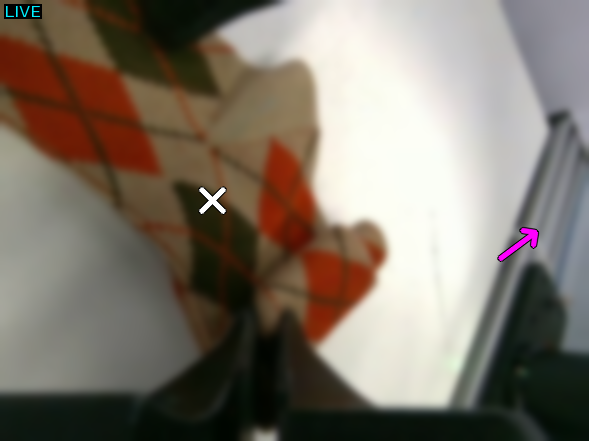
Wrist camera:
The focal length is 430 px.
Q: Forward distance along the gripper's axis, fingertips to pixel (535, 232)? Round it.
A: 17 cm along the approach axis.
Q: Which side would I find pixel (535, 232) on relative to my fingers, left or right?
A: Right, judging by the image.
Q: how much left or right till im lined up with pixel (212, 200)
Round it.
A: It's 2 cm to the left.
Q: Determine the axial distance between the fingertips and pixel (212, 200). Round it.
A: 3 cm in the pointing direction.
